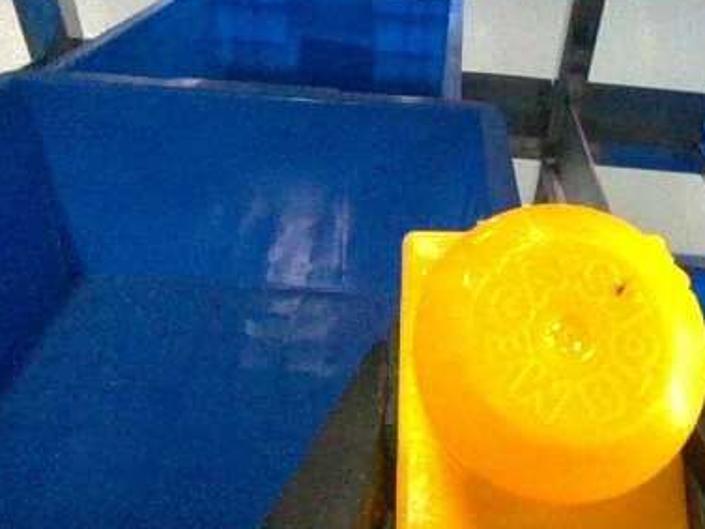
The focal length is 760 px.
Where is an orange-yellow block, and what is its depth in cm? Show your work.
Location: (554, 354)
Endpoints: (398, 417), (691, 424)
Span in the image = sqrt((691 - 398)**2 + (424 - 417)**2) = 293 px
Actual span ~ 2.8 cm
Distance = focal length * actual span / span in the image = 760 * 2.8 / 293 = 7.3 cm
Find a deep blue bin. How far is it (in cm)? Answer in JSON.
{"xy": [115, 292], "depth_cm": 59.2}
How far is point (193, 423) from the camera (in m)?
0.490
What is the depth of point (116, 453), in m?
0.465
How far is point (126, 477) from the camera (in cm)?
45.1
